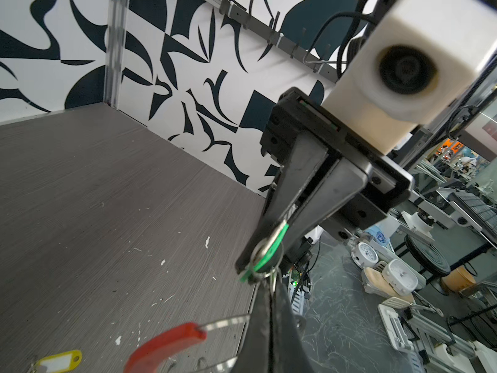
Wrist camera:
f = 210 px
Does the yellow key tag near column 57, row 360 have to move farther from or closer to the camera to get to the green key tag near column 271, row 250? closer
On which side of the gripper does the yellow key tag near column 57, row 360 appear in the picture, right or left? left
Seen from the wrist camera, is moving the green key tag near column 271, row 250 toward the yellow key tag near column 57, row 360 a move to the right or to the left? left
